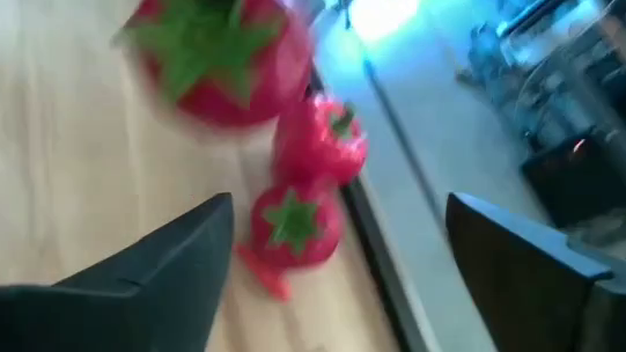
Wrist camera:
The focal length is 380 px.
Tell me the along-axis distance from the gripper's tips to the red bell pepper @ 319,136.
18.3 centimetres
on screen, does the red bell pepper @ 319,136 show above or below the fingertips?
above
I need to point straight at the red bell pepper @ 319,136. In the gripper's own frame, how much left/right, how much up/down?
0.6 centimetres left, 4.1 centimetres down
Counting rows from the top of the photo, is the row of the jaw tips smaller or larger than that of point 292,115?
larger
